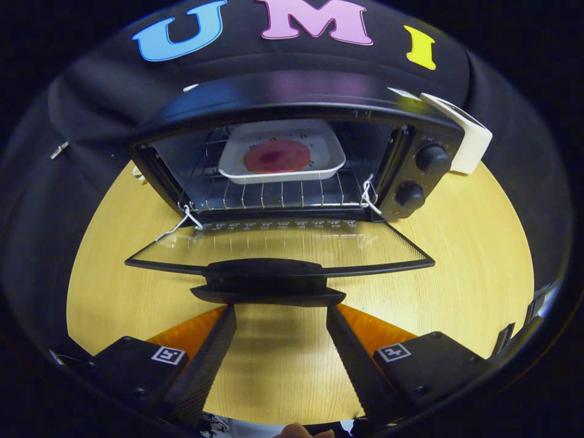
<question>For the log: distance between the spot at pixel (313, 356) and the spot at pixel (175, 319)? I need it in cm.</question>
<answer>Somewhere around 17.1 cm.</answer>
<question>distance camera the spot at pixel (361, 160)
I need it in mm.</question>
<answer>247 mm or so.</answer>
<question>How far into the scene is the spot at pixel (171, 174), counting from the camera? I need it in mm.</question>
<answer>I'd estimate 186 mm.</answer>
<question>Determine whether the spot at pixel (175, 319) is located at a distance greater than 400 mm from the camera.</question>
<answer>No</answer>
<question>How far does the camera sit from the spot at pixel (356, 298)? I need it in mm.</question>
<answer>Estimated at 203 mm.</answer>
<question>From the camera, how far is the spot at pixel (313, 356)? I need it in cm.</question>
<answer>I'd say 16.2 cm.</answer>
